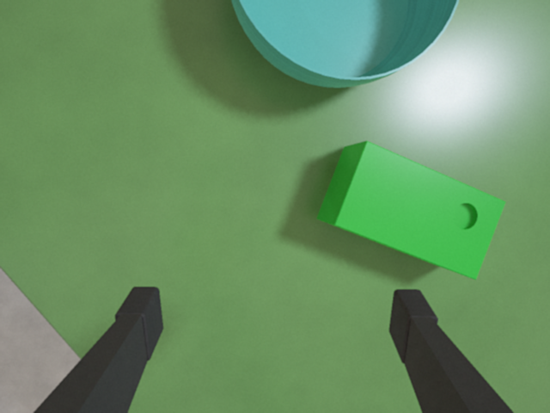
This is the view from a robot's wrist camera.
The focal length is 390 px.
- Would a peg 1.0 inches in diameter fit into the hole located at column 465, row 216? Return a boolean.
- false
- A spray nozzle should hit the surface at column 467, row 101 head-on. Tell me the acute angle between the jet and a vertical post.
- approximately 0 deg
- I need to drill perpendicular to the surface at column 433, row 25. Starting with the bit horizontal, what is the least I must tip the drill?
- approximately 5 deg
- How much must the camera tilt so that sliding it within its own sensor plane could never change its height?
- approximately 10 deg
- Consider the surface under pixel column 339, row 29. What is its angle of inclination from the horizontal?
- approximately 0 deg
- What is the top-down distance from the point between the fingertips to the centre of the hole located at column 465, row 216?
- approximately 5.1 inches
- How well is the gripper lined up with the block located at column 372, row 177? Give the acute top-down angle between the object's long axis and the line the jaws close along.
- approximately 21 deg
